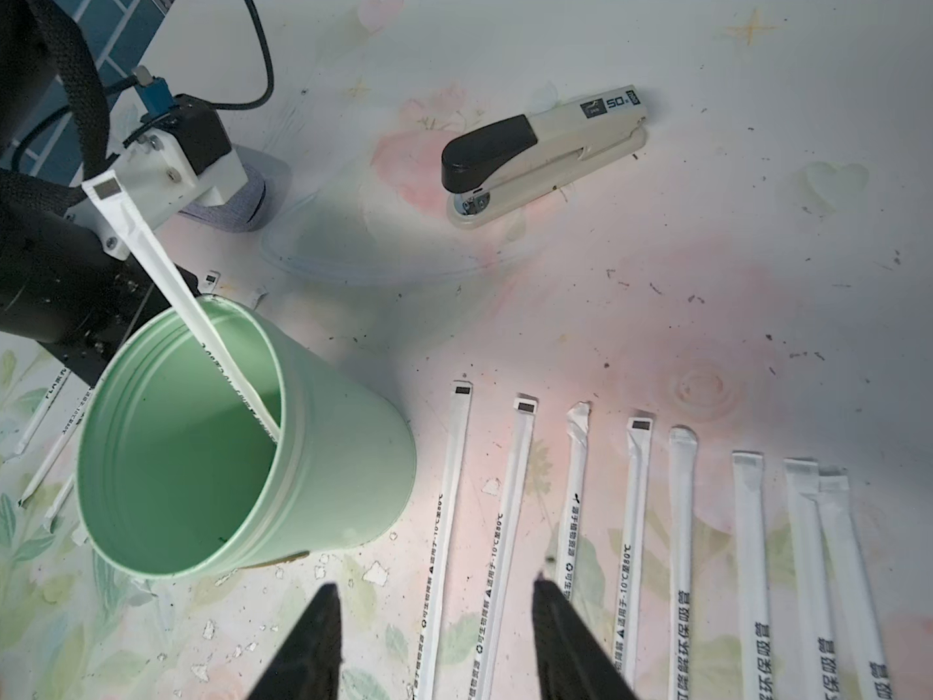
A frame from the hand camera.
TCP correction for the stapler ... 0.068 metres to the right; 0.063 metres up
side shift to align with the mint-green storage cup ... 0.040 metres to the left
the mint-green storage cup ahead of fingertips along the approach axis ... 0.102 metres
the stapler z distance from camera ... 0.308 metres
